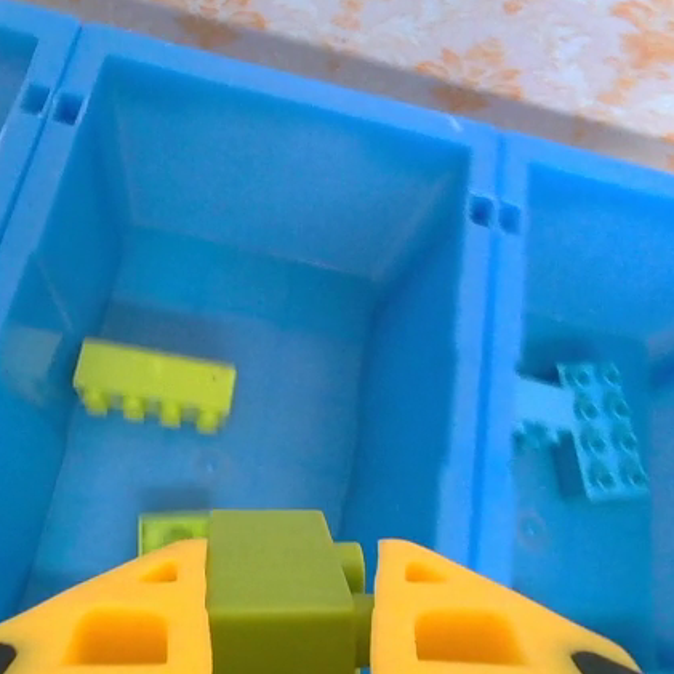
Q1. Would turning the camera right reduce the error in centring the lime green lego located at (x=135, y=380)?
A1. no

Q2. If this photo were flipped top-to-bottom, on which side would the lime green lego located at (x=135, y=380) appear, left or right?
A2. left

